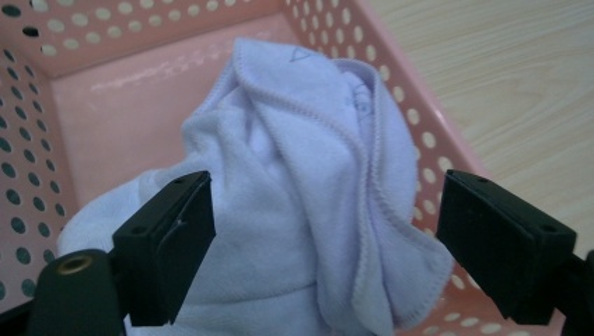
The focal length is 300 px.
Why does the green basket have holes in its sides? The basket is pink rather than green, and the photo doesn't show why its sides have holes.
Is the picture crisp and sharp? No, it looks somewhat soft and grainy.
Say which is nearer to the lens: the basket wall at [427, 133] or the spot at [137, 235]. The spot at [137, 235]
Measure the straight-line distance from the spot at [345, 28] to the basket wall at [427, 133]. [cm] 8.7cm
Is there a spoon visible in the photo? No, there is no spoon in view.
